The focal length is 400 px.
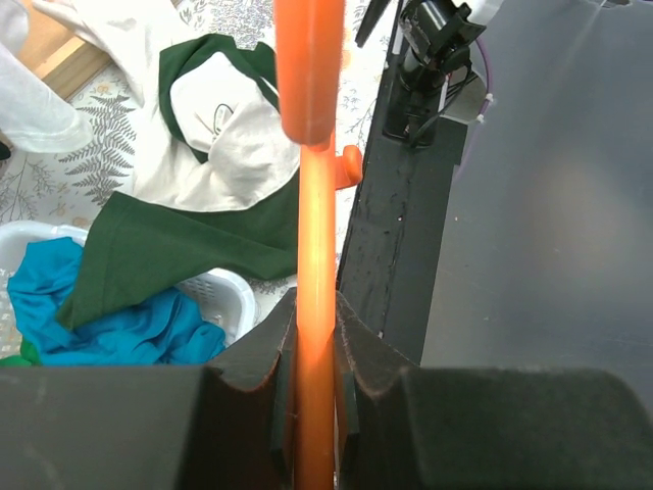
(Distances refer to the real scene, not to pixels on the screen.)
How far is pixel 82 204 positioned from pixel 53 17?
21.7 centimetres

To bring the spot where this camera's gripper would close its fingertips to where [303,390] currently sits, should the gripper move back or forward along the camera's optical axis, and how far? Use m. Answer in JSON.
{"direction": "back", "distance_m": 0.049}

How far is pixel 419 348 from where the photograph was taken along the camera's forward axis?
489 millimetres

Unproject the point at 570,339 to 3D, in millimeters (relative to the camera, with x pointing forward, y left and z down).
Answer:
(509, -325, 117)

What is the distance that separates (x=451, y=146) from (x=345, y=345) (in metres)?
0.52

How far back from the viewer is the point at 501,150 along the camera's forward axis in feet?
1.83

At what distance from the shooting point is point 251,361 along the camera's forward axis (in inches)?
3.15

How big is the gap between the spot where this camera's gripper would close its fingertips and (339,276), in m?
0.35

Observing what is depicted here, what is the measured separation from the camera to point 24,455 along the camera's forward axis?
0.03m

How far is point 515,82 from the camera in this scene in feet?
1.92

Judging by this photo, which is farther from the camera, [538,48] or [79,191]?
[538,48]

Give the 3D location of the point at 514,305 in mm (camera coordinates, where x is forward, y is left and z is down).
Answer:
(512, -252, 73)

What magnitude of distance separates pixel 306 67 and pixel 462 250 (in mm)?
475

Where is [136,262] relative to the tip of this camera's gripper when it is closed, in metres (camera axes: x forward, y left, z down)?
(0.222, 0.169, -0.005)

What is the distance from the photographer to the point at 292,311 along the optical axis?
0.375 feet

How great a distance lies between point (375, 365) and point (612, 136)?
681mm

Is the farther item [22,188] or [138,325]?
[22,188]

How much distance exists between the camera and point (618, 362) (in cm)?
50.9

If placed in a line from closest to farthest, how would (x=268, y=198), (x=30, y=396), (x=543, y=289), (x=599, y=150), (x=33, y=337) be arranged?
(x=30, y=396) → (x=33, y=337) → (x=268, y=198) → (x=543, y=289) → (x=599, y=150)

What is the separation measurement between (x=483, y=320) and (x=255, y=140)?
0.35 m

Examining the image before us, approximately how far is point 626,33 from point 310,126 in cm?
77.2

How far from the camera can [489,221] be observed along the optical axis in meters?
0.53

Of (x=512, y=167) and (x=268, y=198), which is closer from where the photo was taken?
(x=268, y=198)

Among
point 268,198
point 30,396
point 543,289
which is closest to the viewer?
point 30,396

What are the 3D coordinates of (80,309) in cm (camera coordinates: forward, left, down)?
(35.1, 21.1, 5.4)

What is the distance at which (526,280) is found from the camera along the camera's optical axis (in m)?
0.52

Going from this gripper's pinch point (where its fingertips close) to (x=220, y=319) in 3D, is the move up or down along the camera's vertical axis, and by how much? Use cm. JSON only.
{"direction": "down", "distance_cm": 5.8}
